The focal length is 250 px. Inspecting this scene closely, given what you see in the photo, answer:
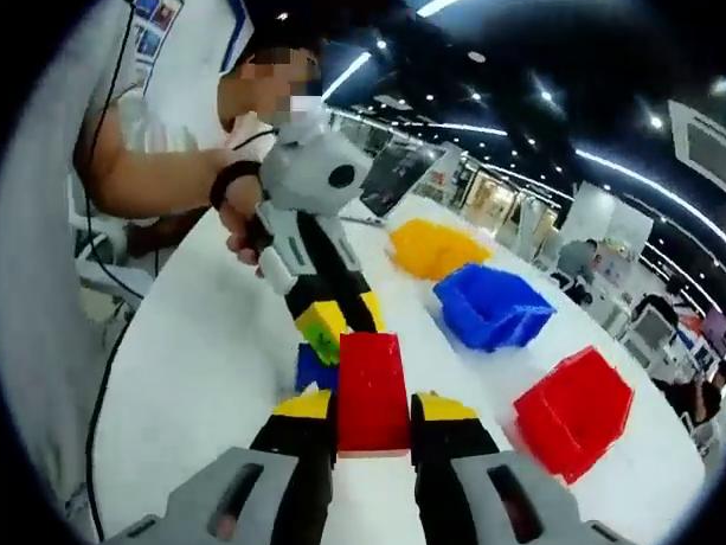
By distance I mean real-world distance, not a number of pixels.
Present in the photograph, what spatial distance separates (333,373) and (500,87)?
4.016m

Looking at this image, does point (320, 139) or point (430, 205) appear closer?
point (320, 139)

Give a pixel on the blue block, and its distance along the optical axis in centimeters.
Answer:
[309,369], 15.4 centimeters

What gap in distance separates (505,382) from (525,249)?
1.184m

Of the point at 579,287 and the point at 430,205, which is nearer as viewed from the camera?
the point at 430,205

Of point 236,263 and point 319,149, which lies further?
point 236,263

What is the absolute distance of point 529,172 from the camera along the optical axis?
436.0 cm

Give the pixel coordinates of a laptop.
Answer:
(398,177)

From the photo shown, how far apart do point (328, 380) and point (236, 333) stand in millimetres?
111

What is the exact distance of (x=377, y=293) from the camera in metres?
0.350

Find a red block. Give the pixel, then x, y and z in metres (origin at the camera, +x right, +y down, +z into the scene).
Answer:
(372, 389), at (0.004, 0.055, 0.109)

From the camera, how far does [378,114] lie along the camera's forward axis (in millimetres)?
4780

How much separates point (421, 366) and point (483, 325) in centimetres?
9.5

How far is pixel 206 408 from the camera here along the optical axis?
0.439 feet

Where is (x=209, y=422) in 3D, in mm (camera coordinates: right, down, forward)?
(-108, 103, 125)

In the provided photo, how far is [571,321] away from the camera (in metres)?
0.524

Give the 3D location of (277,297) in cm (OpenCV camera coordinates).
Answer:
(-9.7, 2.9, 27.1)

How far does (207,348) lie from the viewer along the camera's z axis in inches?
7.03

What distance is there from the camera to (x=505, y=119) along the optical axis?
3227 millimetres

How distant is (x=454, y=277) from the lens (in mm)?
345
